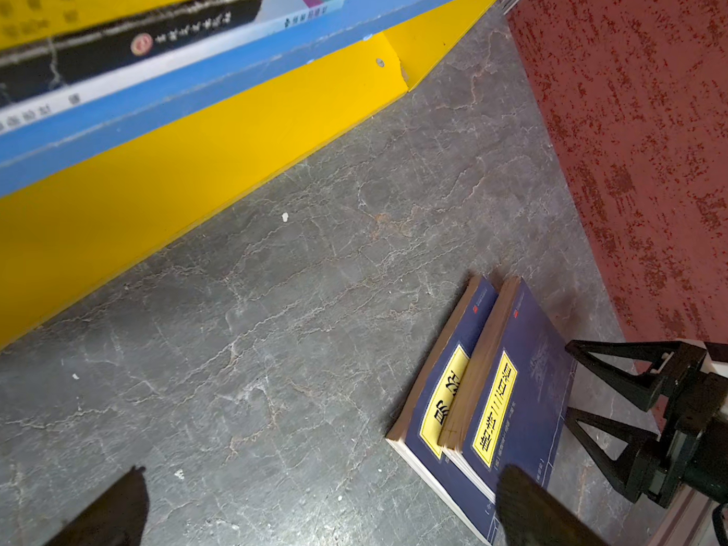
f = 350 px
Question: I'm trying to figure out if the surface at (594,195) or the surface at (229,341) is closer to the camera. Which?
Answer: the surface at (229,341)

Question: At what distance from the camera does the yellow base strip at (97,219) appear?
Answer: ~19.5 cm

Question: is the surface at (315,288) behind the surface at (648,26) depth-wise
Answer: no

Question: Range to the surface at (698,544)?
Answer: ~49.2 cm

